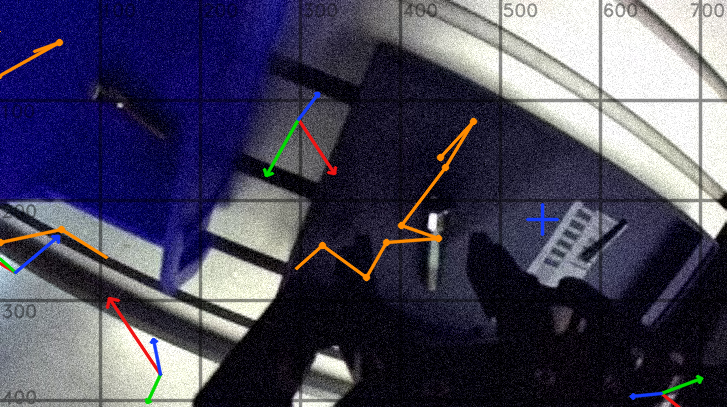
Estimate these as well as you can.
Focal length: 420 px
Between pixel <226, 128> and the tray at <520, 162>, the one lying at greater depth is the tray at <520, 162>.
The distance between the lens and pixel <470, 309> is twenty-one centimetres.
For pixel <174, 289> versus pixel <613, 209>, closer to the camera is pixel <174, 289>.
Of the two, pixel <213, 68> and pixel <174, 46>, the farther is pixel <174, 46>.
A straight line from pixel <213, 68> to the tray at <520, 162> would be fourteen centimetres long.
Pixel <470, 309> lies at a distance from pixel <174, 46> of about twenty centimetres.
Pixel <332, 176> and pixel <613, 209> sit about fourteen centimetres from each other.
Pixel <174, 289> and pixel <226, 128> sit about six centimetres from each other.
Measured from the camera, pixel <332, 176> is seventeen centimetres away.
